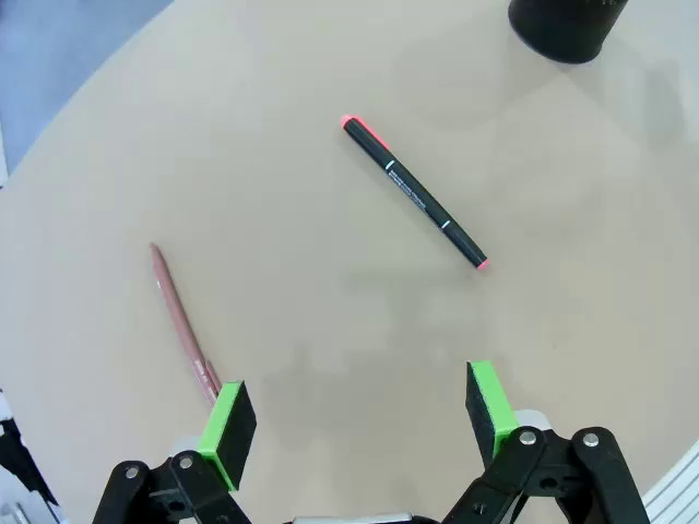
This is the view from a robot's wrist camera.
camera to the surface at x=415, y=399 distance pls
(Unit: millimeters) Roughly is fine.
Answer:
The depth is 241mm.
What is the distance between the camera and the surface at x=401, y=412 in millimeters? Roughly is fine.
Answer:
Looks like 241mm.
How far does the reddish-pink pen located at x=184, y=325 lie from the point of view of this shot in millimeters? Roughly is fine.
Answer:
Depth: 267mm.
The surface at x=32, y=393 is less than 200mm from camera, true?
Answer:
No
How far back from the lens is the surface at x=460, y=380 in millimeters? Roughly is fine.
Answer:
I'd say 238mm.
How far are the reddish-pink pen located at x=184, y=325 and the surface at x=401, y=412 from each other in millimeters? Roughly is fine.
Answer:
I get 163mm.
